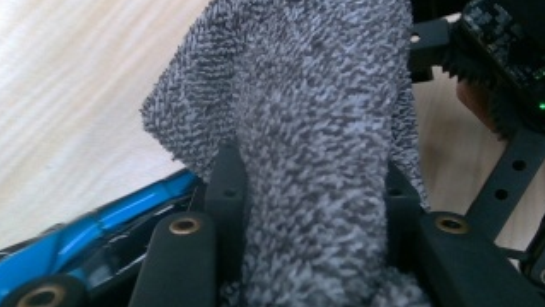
The range from the camera to the spot at x=315, y=127 is 6.8 cm.
The estimated depth of the spot at x=424, y=150 from the camera is 19.3 cm.
From the camera's viewpoint, the closer of the spot at x=231, y=231 and the spot at x=501, y=33 is the spot at x=231, y=231.
Measured in 3D, the distance from the spot at x=204, y=254 to the spot at x=424, y=150 is 15.9 cm.
The depth at the spot at x=337, y=162 is 6.6 cm.
The depth at the spot at x=103, y=60 is 17.8 cm.
